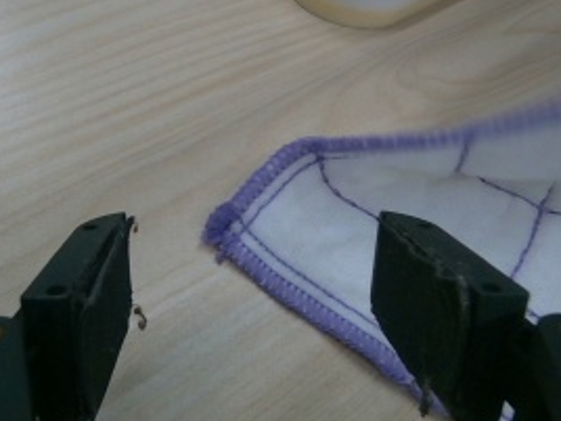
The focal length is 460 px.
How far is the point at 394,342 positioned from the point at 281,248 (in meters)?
0.062

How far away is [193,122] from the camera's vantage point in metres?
0.171

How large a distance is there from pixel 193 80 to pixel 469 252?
135mm

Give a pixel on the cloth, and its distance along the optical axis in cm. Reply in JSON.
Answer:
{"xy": [225, 229], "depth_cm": 14.8}

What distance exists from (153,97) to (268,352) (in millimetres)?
106

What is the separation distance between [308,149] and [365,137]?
0.026 metres

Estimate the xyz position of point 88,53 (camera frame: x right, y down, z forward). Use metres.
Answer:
(-0.079, -0.065, 0.179)

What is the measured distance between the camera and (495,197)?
18.3 centimetres

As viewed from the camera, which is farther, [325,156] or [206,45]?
[206,45]

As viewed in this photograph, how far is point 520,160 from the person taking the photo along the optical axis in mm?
195

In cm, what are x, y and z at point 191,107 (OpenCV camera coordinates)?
(-3.5, -4.0, 17.5)

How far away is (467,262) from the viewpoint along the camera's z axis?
0.080 meters

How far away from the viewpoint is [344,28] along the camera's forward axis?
226 millimetres

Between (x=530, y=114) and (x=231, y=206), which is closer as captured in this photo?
(x=231, y=206)

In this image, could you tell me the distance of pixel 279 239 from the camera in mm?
151

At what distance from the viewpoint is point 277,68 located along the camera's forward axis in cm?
19.9

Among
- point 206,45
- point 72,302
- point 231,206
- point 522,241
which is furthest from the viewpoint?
point 206,45

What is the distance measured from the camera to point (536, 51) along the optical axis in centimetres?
24.7
